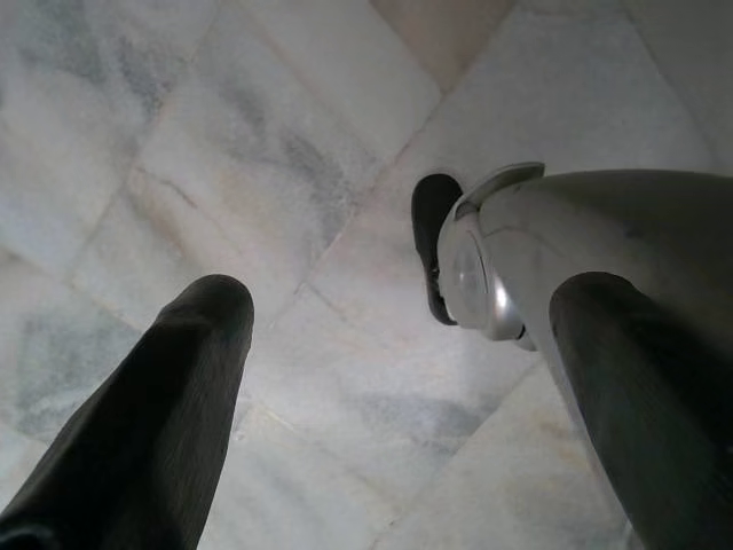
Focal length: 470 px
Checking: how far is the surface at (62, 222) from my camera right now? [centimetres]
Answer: Around 61.7 cm.
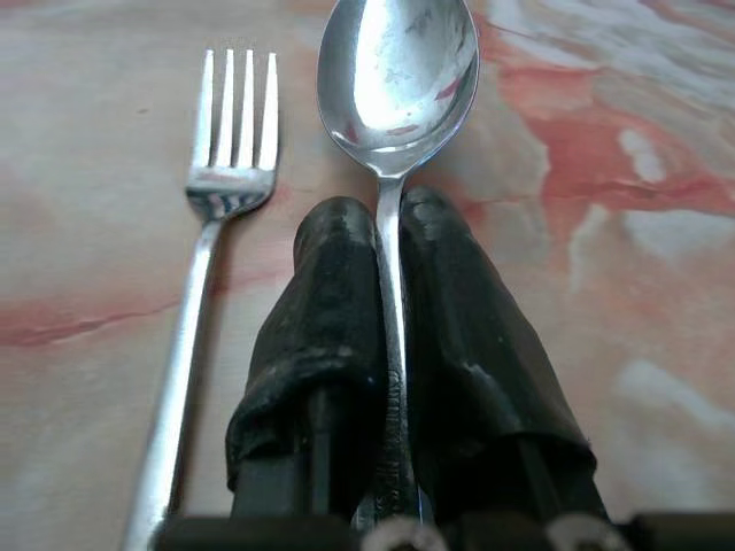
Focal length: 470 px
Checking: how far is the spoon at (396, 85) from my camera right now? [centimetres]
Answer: Around 12.8 cm.
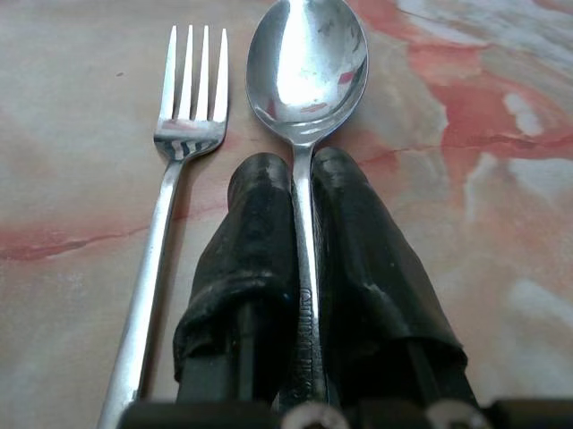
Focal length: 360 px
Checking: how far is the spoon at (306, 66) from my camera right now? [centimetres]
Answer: Around 13.0 cm.
